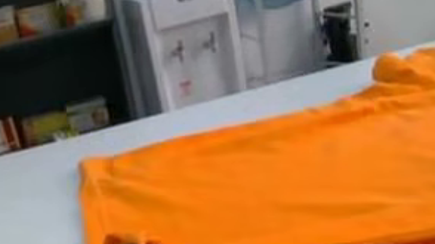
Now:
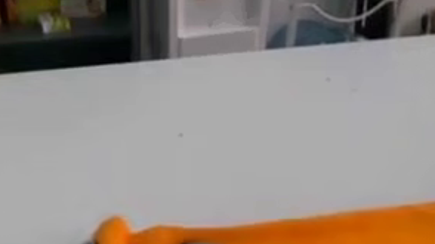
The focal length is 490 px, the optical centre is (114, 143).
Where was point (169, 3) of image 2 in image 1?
[160, 102]
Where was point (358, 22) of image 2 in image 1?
hidden
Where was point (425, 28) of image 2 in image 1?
hidden
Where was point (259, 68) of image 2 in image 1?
[201, 112]
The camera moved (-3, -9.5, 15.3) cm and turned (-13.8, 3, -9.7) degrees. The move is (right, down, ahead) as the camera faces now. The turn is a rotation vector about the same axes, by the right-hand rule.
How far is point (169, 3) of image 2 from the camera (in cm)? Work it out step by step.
Same point in image 1: (160, 102)
Lens distortion: small
Corrected for the turn = (160, 102) rotated by (13.8, -3, 9.7) degrees = (153, -14)
Shift in y = -14 - 3 = -17 px
Pixels from centre = -14 - 143 = -157 px
Depth = (focal length * move down - pixels from centre * move ahead) / shift = (490 * (-9.5) - (-157) * 15.3) / (-17) = (-4655 - (-2402.1)) / (-17) = -2252.9 / (-17) = 132.5 cm
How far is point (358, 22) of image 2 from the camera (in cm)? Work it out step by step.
Same point in image 1: hidden, so can't triangulate
Estimated depth ~ 168.8 cm
